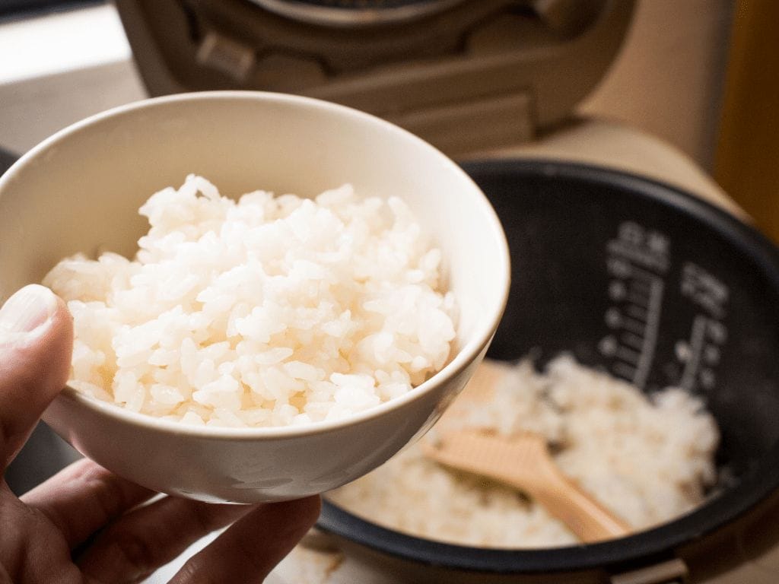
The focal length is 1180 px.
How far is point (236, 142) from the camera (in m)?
0.444
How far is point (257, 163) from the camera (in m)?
0.450
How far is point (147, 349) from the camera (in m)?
0.394
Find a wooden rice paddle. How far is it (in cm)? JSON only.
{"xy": [528, 477], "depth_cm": 60.8}
